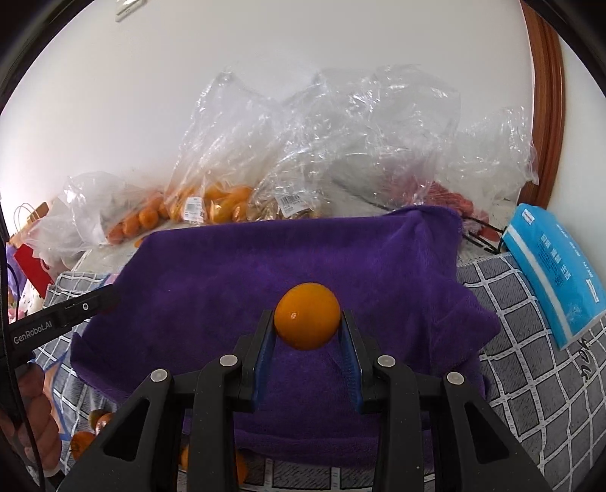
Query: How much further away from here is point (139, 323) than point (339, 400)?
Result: 0.056 m.
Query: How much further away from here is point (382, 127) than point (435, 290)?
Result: 0.036 m.
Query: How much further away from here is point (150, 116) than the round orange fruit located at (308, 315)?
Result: 0.209 m.
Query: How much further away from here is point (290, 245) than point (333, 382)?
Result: 0.103 m.
